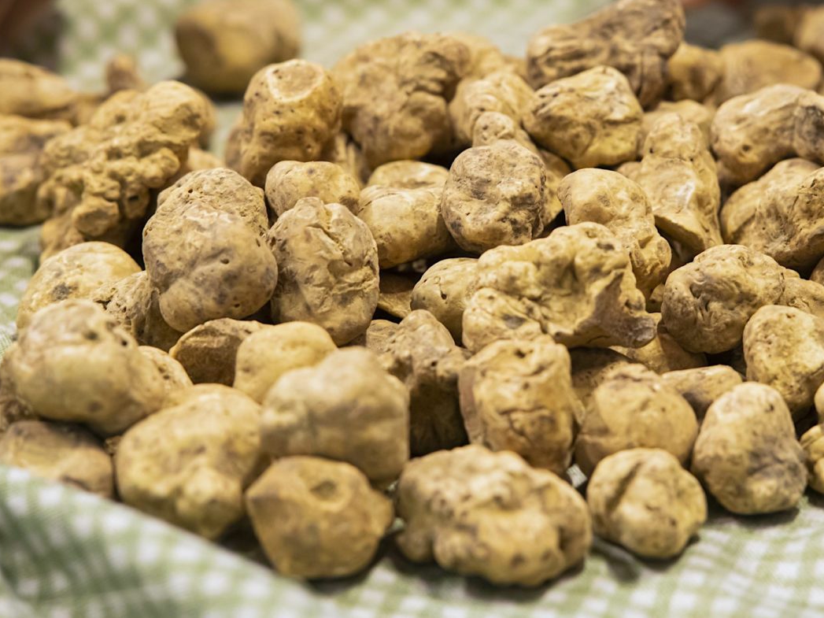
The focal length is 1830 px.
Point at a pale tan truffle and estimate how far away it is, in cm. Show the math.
Position in the image: (490, 518)
Opposite edges: (397, 494), (589, 539)
Apparent size = sqrt((589 - 397)^2 + (539 - 494)^2) = 197 px
Physical size ≈ 4.2 cm
Distance from the camera = focal length * physical size / apparent size = 1830 * 4.2 / 197 = 39.0 cm
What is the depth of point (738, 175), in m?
0.50
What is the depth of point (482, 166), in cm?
45.7
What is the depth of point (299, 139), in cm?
48.8
